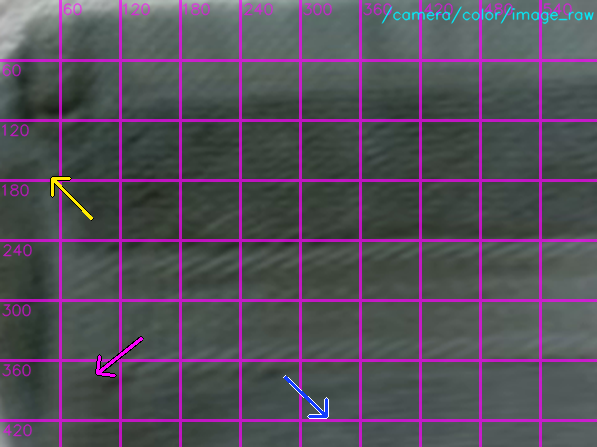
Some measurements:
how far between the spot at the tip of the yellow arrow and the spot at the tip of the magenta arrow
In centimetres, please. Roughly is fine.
4 centimetres.
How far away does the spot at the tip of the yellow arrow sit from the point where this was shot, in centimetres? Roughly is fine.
22 centimetres.
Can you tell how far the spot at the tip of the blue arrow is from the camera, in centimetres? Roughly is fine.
22 centimetres.
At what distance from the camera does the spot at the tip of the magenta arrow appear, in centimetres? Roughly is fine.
22 centimetres.
